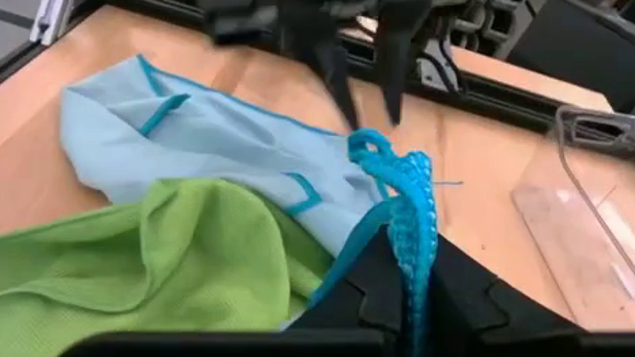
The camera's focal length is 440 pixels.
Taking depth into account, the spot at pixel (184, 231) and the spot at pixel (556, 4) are 199 cm apart.
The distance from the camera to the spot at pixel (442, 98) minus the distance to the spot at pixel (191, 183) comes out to 25 cm.
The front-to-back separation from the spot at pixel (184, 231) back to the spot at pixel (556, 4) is 146 cm.
